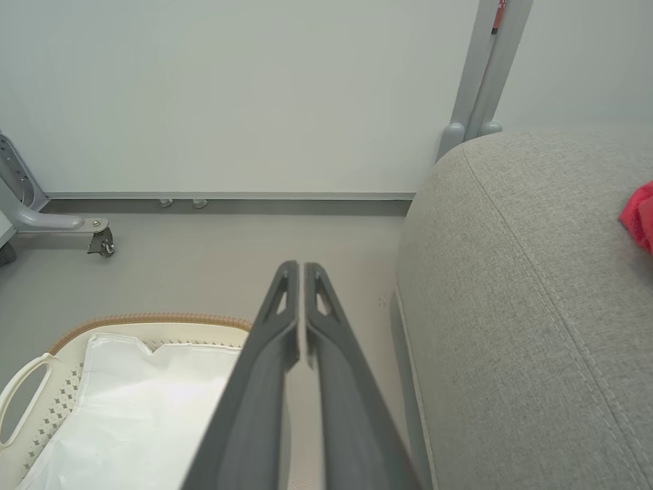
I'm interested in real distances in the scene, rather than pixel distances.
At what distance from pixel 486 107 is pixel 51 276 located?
37.48 inches

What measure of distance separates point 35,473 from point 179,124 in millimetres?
594

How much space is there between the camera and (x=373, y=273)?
688 mm

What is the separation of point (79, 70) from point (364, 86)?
0.53m

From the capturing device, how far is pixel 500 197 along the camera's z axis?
32.4cm

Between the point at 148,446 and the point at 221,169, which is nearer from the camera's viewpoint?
the point at 148,446

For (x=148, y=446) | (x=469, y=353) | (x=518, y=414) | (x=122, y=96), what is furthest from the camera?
(x=122, y=96)

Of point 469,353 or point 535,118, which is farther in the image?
point 535,118

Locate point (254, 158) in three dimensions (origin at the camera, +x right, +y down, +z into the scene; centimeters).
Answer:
(-15.5, -18.4, 70.2)

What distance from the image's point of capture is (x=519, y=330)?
24.7 centimetres

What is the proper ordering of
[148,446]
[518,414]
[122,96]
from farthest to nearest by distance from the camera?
[122,96] > [148,446] > [518,414]

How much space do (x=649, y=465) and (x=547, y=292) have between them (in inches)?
4.24

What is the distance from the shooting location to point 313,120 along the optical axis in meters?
0.65

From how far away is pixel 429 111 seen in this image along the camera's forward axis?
64.4 cm

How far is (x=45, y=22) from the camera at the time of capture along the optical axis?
50.8 centimetres

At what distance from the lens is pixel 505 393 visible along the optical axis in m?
0.24

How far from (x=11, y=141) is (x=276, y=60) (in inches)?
24.76

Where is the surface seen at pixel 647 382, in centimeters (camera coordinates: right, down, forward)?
(17.2, 7.3, 19.0)

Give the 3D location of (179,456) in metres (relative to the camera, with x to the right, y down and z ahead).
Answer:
(-0.181, 0.262, 0.390)

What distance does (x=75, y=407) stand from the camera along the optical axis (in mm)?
404

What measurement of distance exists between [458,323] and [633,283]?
4.73 inches

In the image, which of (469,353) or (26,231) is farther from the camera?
(26,231)

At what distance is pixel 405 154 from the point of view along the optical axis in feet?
2.30
